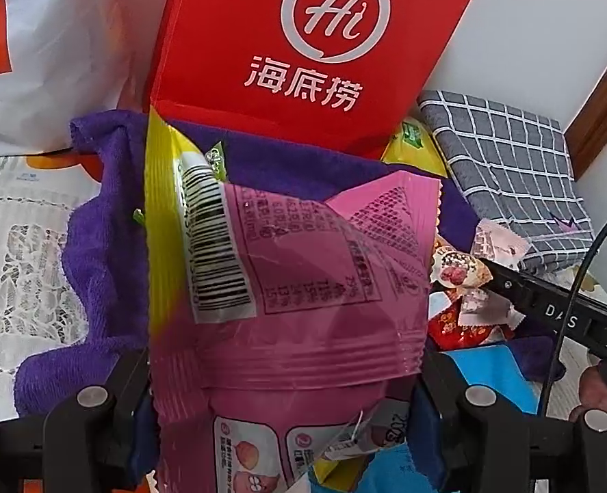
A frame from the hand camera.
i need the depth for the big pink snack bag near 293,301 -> Roughly 8.4 centimetres.
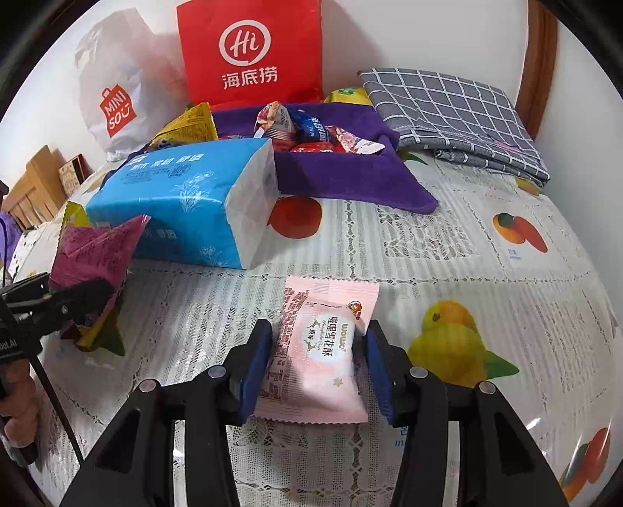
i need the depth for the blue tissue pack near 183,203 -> Roughly 11.6 centimetres.
